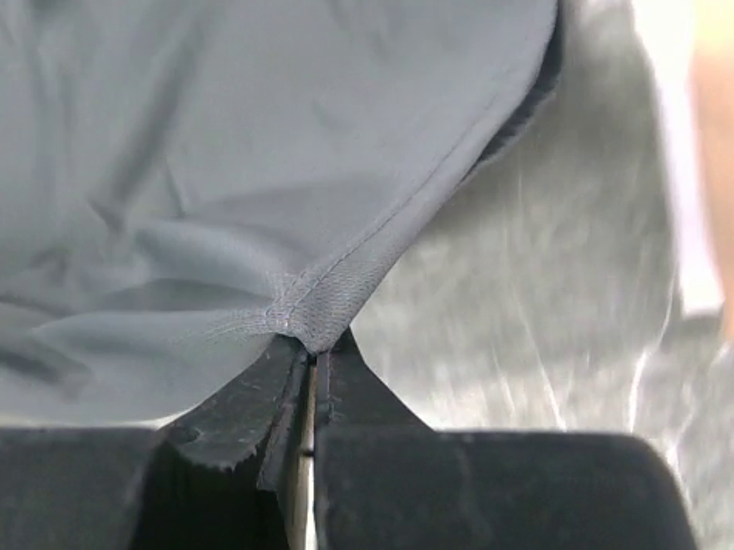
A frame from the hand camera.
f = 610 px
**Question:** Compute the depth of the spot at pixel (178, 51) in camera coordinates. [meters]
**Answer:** 0.440 meters

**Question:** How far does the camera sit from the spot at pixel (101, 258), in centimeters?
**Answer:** 45.7 centimeters

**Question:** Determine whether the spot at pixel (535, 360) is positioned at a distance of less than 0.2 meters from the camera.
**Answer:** no

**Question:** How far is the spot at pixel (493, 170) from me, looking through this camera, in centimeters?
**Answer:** 37.0 centimeters

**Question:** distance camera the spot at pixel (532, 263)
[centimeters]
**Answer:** 36.2 centimeters

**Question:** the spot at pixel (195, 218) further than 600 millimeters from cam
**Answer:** no

